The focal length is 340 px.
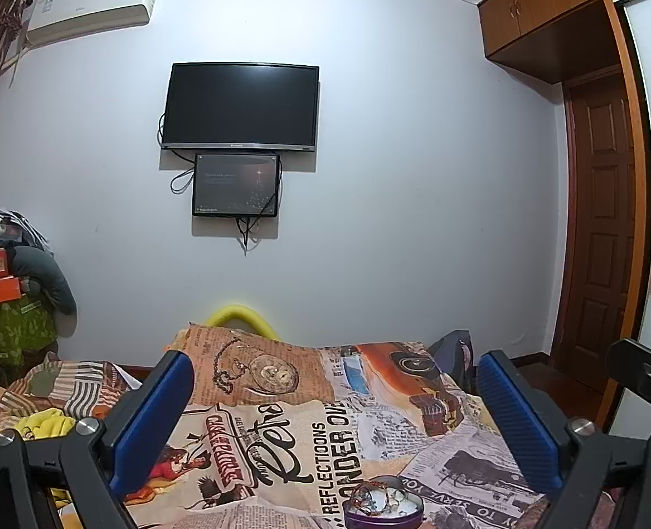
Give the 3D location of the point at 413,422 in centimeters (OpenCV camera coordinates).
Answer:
(17.5, 32.1, 62.6)

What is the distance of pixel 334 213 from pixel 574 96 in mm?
1867

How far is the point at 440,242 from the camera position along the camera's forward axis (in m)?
1.793

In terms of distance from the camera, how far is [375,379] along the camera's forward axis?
900 millimetres

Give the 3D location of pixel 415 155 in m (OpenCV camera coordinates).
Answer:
(0.473, -0.575, 1.699)

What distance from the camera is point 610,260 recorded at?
1.520 metres

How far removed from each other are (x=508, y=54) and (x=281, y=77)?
1381mm

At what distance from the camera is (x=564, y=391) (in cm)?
163.7

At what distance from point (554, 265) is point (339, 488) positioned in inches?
88.59

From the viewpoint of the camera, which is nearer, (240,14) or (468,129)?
(240,14)

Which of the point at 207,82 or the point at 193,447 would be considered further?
the point at 207,82

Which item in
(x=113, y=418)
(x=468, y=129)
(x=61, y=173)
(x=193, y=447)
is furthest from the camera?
(x=468, y=129)

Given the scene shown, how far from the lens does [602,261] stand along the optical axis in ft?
5.191

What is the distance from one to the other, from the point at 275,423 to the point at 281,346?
0.507m

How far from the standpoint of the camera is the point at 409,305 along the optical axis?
5.938 feet

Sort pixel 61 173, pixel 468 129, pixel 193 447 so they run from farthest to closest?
pixel 468 129 > pixel 61 173 > pixel 193 447

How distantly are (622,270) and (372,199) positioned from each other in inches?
60.68

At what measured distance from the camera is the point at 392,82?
162.0 centimetres

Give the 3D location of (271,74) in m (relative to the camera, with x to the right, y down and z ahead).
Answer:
(-0.264, -0.896, 1.435)

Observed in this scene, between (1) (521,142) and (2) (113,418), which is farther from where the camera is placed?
(1) (521,142)

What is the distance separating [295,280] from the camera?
1.666 metres

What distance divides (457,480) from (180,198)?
1.541 meters

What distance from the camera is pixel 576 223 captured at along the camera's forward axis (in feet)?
5.904
